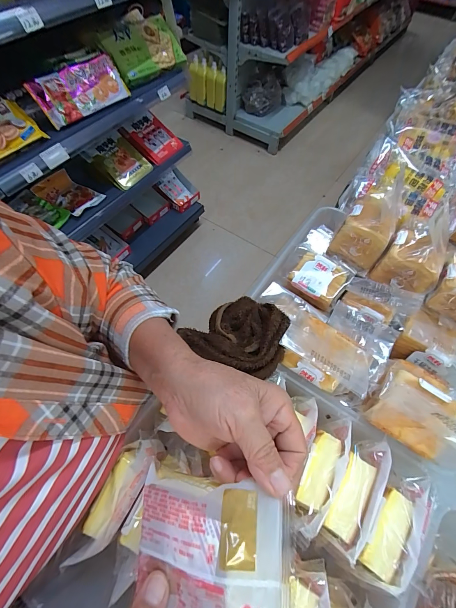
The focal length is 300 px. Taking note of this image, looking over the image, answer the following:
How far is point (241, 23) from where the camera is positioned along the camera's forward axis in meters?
1.00

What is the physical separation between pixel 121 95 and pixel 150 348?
72.8 centimetres

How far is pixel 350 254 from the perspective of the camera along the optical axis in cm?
42.1

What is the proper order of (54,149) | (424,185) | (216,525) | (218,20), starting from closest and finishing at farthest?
(216,525), (424,185), (54,149), (218,20)

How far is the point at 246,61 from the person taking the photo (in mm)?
1220

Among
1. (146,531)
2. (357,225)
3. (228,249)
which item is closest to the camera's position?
(146,531)

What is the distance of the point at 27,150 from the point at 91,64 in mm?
228

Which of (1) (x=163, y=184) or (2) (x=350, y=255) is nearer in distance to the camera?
(2) (x=350, y=255)

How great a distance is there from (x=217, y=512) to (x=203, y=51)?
1.49 m

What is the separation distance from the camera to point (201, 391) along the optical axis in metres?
0.19

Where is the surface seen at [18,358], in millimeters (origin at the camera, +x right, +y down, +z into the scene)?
(-124, 32, 175)

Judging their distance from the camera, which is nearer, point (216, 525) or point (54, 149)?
point (216, 525)

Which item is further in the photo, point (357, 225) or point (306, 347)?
point (357, 225)

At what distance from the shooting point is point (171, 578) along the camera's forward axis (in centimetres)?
19.2

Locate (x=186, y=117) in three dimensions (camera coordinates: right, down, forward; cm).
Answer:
(-21.4, -95.8, 152.2)

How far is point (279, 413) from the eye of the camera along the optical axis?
201 mm

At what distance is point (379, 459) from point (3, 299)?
341 millimetres

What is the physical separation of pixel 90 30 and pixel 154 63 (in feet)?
0.47

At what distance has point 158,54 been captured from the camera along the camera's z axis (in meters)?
0.71

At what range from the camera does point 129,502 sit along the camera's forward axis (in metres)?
0.28

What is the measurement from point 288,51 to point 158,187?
71.9 centimetres

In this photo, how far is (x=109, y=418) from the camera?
9.82 inches

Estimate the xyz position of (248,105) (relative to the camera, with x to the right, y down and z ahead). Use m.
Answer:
(0.105, -1.003, 1.499)
